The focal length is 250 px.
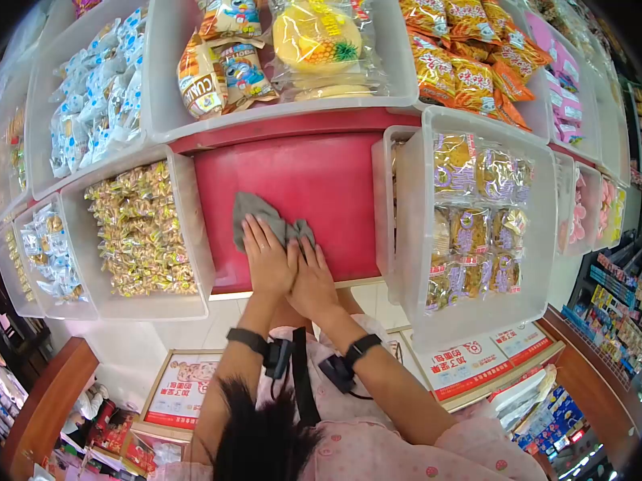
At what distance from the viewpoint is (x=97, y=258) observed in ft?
1.213

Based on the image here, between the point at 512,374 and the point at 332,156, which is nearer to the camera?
the point at 332,156

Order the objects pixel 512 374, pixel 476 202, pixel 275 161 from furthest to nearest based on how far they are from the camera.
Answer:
pixel 512 374
pixel 275 161
pixel 476 202

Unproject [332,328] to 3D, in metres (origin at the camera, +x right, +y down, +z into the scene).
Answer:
(0.019, 0.140, 0.377)

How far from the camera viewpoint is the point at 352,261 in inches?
20.28

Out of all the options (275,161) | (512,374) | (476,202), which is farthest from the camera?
(512,374)

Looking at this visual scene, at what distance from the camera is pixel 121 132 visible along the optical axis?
22.9 cm

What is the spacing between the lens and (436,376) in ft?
3.347

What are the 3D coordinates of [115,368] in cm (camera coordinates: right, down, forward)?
(-182.5, 110.6, 139.2)

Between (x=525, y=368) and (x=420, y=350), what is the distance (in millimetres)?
678

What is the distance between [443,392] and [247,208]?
1181 mm

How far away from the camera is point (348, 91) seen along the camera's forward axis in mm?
261

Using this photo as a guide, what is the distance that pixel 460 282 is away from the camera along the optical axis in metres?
0.332

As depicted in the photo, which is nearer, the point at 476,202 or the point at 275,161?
the point at 476,202

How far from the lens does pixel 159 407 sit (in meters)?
0.881

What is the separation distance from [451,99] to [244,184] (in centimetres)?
38.5

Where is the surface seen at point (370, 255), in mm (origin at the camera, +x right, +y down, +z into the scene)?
(103, 31, 510)

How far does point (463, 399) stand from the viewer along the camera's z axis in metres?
0.825

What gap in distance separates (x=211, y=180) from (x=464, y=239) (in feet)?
1.515

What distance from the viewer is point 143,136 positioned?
20.2 cm

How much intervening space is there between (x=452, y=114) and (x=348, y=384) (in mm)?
412

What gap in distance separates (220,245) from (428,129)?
433mm

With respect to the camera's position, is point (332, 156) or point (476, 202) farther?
point (332, 156)
